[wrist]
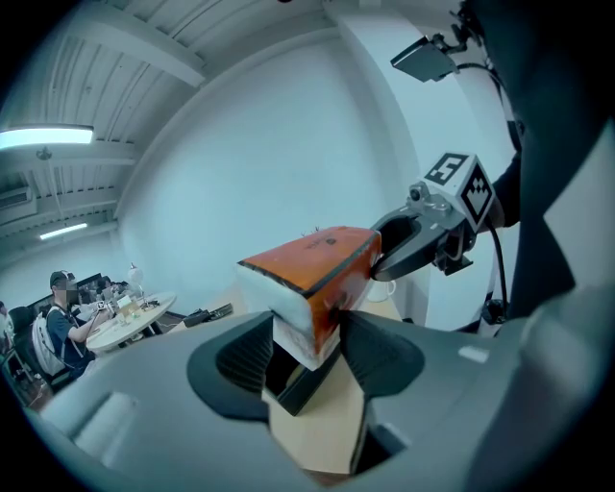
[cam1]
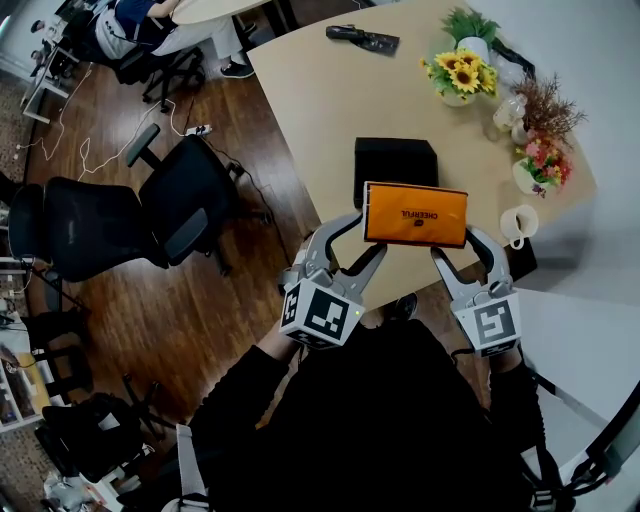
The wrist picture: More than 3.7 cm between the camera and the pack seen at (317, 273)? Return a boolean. True
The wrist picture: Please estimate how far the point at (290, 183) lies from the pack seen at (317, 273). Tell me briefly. Roughly 108.6 cm in a straight line.
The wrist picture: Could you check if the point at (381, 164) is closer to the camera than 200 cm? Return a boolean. True
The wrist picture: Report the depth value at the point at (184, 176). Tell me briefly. Depth: 125.6 cm.
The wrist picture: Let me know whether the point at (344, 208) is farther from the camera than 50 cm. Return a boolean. True
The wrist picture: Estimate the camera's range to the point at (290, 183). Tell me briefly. 105.6 cm, roughly.
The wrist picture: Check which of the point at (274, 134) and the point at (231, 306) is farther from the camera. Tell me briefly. The point at (274, 134), it's more distant.
